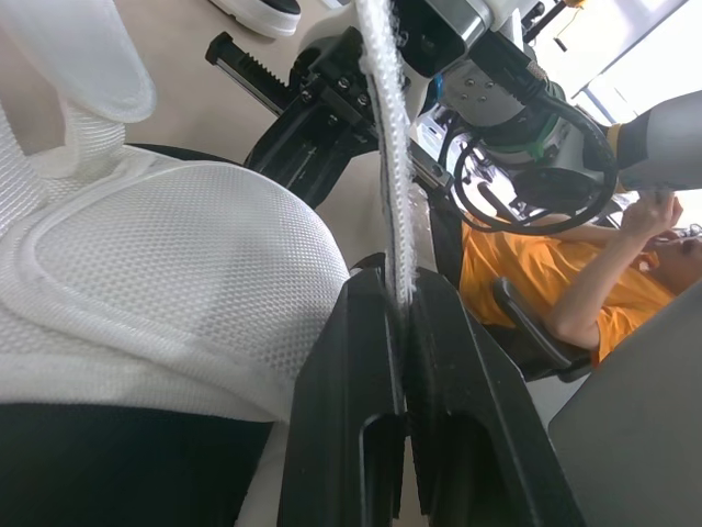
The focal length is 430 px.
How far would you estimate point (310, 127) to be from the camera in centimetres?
17.5

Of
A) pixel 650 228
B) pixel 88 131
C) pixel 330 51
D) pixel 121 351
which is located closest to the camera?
pixel 121 351

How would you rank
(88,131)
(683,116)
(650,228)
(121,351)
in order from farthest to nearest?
(650,228) → (683,116) → (88,131) → (121,351)

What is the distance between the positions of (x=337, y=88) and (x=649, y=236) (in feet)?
3.076

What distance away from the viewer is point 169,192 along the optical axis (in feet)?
0.345

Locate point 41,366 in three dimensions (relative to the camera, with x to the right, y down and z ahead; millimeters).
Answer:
(-51, 17, 69)

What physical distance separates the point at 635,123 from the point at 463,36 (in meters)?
0.223

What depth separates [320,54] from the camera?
185mm

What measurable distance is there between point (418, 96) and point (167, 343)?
15.9 cm

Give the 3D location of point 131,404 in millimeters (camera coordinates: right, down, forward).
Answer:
(-39, 25, 73)

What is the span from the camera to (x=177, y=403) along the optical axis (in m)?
0.075

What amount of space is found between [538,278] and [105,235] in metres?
1.036

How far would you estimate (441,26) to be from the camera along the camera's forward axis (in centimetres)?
14.2

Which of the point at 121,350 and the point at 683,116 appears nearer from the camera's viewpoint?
the point at 121,350

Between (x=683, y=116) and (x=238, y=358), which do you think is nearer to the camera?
(x=238, y=358)

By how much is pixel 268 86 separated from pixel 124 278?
141 millimetres

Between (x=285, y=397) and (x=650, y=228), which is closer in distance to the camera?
(x=285, y=397)

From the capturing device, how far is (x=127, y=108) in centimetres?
10.7

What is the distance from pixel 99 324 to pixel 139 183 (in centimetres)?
4.5

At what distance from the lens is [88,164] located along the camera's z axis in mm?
104

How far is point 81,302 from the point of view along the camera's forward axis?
0.239 ft

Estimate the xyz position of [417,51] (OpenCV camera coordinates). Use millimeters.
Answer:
(23, -78, 160)

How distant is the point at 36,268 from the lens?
0.073 metres
